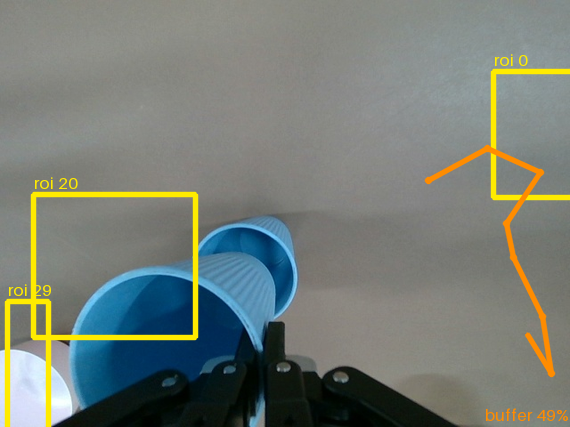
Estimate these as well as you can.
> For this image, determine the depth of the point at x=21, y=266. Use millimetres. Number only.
407
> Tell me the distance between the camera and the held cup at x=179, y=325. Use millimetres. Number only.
208
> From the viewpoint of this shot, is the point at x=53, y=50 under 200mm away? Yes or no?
no
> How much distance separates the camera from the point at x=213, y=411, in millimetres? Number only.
89
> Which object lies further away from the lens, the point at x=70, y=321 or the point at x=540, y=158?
point at x=70, y=321
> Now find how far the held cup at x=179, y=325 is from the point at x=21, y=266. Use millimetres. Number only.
320
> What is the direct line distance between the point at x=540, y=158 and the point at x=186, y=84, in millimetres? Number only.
353
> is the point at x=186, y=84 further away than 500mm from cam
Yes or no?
no
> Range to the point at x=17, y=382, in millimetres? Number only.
380
